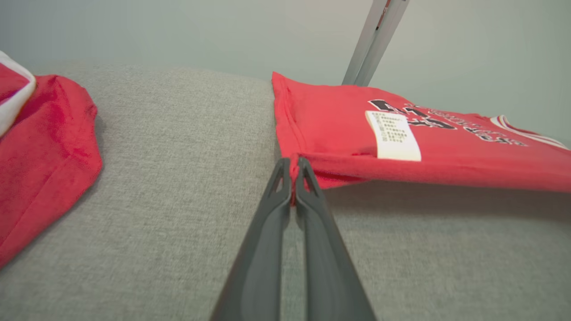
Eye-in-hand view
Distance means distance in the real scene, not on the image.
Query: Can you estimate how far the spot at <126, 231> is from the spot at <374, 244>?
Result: About 15.5 centimetres.
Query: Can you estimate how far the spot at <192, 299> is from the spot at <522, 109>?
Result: About 98.2 centimetres.
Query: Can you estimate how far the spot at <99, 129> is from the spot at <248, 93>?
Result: About 14.4 centimetres.
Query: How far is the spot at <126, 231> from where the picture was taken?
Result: About 12.6 centimetres.
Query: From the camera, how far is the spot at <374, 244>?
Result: About 14.6 centimetres.
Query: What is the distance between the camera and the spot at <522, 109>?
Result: About 65.1 centimetres.
